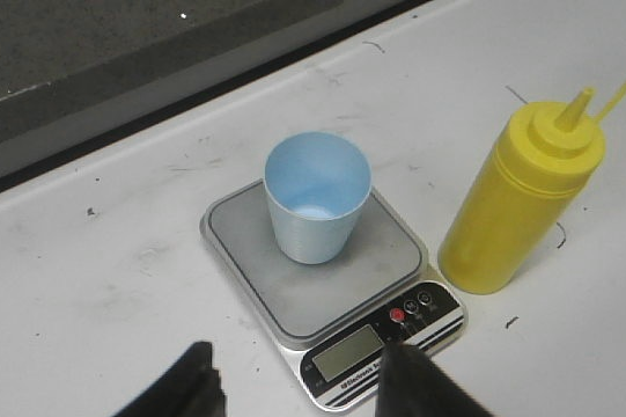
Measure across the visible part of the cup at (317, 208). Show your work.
Actual span ≈ 9.8 cm
Opposite edges: (317, 132), (317, 263)
Span in the image = 263 − 132 = 131 px
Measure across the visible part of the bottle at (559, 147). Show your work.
Actual span ≈ 5.9 cm
Opposite edges: (511, 116), (593, 170)
Span in the image = √((593 − 511)² + (170 − 116)²) = 98 px
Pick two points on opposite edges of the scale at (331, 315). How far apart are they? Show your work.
Actual span ≈ 14.4 cm
Opposite edges: (261, 319), (405, 225)
Span in the image = √((405 − 261)² + (319 − 225)²) = 172 px
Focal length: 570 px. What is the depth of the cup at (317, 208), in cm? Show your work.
Depth = focal length × actual span ÷ span in the image = 570 × 9.8 ÷ 131 = 42.6 cm
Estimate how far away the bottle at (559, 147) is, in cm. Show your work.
Depth = focal length × actual span ÷ span in the image = 570 × 5.9 ÷ 98 = 34.3 cm
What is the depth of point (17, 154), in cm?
49.9
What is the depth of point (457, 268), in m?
0.465
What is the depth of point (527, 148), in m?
0.347
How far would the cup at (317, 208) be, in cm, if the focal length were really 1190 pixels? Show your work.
Depth = focal length × actual span ÷ span in the image = 1190 × 9.8 ÷ 131 = 89.0 cm
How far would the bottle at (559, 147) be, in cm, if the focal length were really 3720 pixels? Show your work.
Depth = focal length × actual span ÷ span in the image = 3720 × 5.9 ÷ 98 = 224.0 cm
